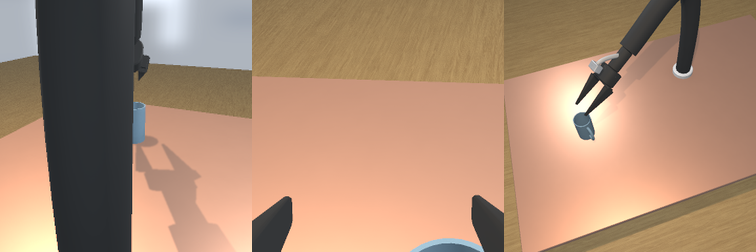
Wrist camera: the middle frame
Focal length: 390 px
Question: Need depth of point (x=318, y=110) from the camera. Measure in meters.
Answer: 0.490 m

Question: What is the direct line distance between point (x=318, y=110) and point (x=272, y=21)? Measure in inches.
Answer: 73.7 in

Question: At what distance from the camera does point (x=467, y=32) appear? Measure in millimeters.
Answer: 1728 mm

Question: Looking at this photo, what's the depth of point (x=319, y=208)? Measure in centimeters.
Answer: 38.2 cm

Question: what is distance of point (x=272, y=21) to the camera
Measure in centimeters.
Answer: 218.7 cm

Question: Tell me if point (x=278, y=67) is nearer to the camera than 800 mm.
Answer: no

